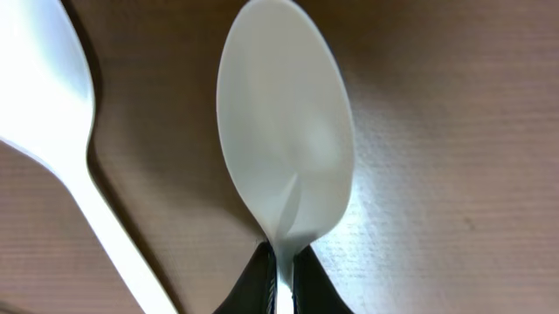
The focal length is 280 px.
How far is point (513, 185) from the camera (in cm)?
9.2
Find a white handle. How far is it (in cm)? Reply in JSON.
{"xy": [142, 283], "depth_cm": 11.3}
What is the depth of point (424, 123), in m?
0.08
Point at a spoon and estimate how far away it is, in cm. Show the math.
Location: (286, 125)
Edge pixels: (226, 164), (353, 143)
Apparent span = sqrt((353 - 226)^2 + (164 - 143)^2) = 129 px
Actual span ≈ 3.7 cm
Depth = focal length * actual span / apparent span = 280 * 3.7 / 129 = 8.0 cm
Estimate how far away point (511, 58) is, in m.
0.07
